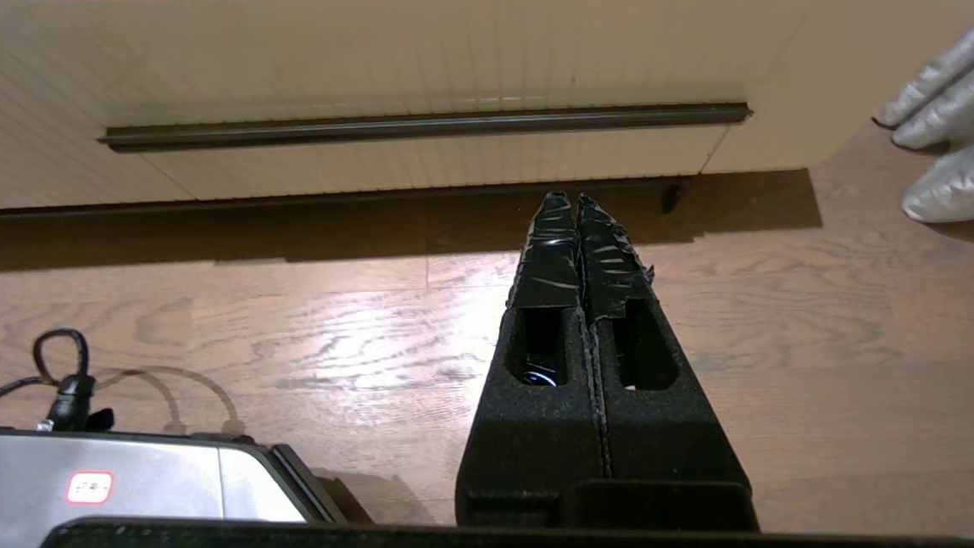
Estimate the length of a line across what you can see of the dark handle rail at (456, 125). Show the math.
True span ≈ 59.2 cm
Edge pixels: (97, 141), (751, 113)
Span in the image = √((751 − 97)² + (141 − 113)²) = 655 px
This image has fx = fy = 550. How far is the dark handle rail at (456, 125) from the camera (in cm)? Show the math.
Depth = focal length × true span / span in the image = 550 × 59.2 / 655 = 49.7 cm
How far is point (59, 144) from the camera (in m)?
0.504
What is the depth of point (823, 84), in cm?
48.4
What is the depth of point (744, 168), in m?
0.648
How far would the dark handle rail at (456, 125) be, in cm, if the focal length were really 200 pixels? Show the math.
Depth = focal length × true span / span in the image = 200 × 59.2 / 655 = 18.1 cm
